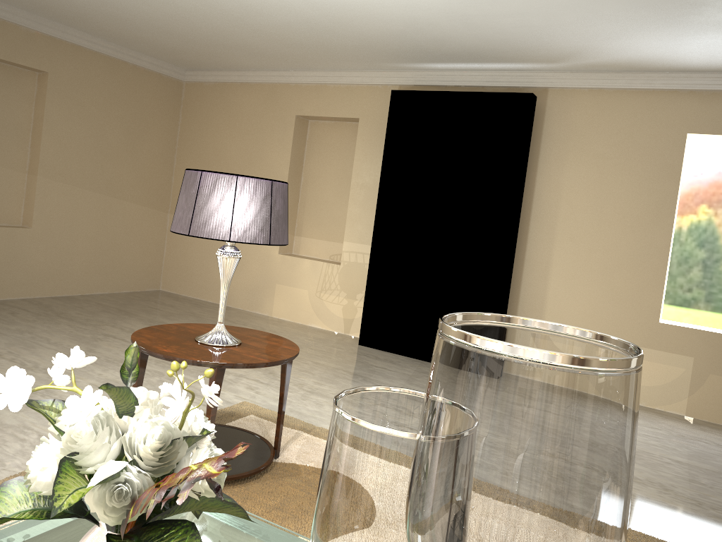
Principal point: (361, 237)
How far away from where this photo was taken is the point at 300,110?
5.92m

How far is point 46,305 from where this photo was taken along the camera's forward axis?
5197mm

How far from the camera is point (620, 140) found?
4.56m

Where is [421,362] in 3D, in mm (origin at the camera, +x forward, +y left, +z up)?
(4908, -474, -981)

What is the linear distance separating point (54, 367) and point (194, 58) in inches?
208

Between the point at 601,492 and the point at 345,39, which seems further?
the point at 345,39

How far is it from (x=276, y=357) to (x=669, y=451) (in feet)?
8.02

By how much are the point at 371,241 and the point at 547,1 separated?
2.68 meters

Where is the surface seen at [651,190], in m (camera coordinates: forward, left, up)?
(4.45, -2.07, 0.34)

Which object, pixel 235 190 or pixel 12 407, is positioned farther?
pixel 235 190

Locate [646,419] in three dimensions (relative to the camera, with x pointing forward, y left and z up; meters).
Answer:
(4.10, -1.88, -1.20)

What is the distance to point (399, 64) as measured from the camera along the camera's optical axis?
518cm

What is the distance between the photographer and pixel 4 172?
5.23 m

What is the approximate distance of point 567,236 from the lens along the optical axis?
4722mm

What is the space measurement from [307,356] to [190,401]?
3.57m

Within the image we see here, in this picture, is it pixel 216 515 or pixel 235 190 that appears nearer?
pixel 235 190

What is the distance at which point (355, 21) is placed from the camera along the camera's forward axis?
417 centimetres

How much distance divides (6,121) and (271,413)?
12.1ft

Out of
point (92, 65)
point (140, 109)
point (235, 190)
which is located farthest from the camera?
point (140, 109)

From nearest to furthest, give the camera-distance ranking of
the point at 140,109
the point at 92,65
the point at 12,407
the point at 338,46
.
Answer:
the point at 12,407 → the point at 338,46 → the point at 92,65 → the point at 140,109

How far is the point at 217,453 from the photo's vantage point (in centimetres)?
115

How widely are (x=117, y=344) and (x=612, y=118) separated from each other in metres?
3.87

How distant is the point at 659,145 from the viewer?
4.43m
